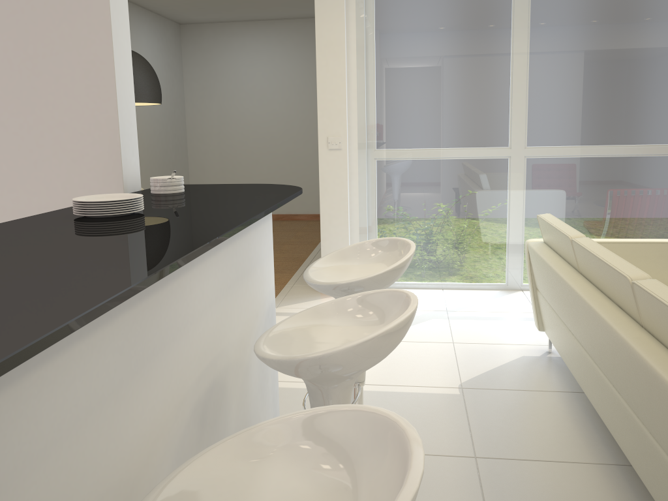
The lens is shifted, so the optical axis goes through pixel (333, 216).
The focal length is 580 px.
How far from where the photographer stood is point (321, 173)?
5.10 meters

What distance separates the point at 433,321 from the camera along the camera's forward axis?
4.40m

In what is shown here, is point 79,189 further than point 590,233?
No

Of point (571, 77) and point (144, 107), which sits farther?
point (144, 107)

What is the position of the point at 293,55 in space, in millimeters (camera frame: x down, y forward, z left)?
(-2547, 9122, 634)

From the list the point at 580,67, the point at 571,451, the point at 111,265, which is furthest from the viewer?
the point at 580,67

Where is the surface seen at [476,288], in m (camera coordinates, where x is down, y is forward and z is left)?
(0.65, 5.22, -1.29)

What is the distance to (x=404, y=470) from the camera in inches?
31.3

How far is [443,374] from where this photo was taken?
3453mm

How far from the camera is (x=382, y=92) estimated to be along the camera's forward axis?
16.7 ft

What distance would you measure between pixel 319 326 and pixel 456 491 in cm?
116

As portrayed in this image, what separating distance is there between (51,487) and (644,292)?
71.1 inches

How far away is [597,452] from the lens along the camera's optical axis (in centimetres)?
259

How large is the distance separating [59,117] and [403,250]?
153cm

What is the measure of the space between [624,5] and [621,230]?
6.13ft

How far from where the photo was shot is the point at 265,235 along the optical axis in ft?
7.39

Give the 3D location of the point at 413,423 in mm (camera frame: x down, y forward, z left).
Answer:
(1035, 2882, -396)

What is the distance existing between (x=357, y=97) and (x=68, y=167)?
3045mm

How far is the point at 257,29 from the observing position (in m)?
9.13

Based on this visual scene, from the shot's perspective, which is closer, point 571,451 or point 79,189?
point 79,189

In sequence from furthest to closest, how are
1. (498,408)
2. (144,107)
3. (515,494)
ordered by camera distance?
(144,107) → (498,408) → (515,494)

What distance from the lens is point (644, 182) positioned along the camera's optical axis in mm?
4905

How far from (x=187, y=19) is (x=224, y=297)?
26.8ft
